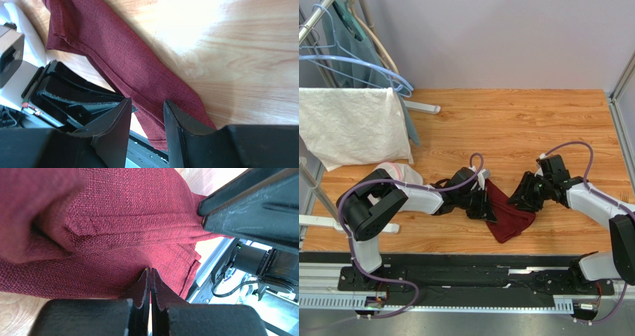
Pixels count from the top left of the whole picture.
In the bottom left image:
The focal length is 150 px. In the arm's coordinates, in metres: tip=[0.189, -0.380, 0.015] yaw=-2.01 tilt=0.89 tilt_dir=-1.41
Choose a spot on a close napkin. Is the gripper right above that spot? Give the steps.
Close napkin: pixel (35, 203)
Spot straight below the gripper: (149, 271)
Error right in the image ~ -0.077 m
Error up in the image ~ 0.070 m
Image right, in the arm's axes = (cos(yaw), sin(yaw)) = (cos(-2.01), sin(-2.01)) = (-0.425, -0.905)
Image up, in the arm's axes = (-sin(yaw), cos(yaw)) = (0.905, -0.425)
Move = error right * image right + error up * image up = -0.077 * (-0.425, -0.905) + 0.070 * (0.905, -0.425) = (0.096, 0.040) m
New position = tip + move = (0.189, -0.380) + (0.096, 0.040) = (0.285, -0.340) m
Length of the move = sqrt(0.096**2 + 0.040**2) = 0.104 m
Lined up (within 0.02 m)? 0.104 >= 0.02, so no
